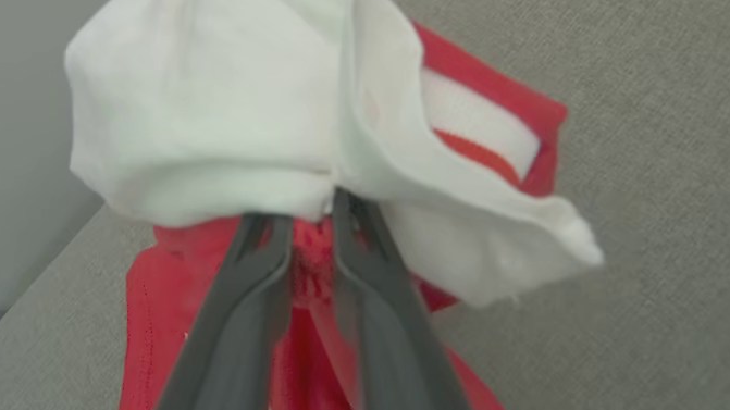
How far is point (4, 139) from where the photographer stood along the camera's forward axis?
0.466 m

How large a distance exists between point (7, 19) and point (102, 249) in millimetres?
235

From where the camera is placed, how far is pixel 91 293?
0.319 metres

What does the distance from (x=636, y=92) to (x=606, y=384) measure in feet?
0.423

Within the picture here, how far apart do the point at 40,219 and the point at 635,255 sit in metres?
0.577

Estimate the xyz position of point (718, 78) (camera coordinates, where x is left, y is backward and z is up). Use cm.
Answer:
(-15.6, -25.0, 5.7)

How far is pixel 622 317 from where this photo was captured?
23.3 centimetres

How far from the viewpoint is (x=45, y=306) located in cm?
33.3

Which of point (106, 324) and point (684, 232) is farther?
point (106, 324)

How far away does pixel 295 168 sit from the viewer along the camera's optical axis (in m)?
0.091

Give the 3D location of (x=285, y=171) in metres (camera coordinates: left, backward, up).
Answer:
(0.014, -0.091, 0.006)

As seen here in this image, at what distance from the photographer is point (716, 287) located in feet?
0.750

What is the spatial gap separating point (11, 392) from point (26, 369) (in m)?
0.016

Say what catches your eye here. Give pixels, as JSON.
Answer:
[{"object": "white sleeve", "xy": [206, 77]}]

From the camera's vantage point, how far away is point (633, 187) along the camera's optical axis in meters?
0.246

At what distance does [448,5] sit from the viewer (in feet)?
0.992
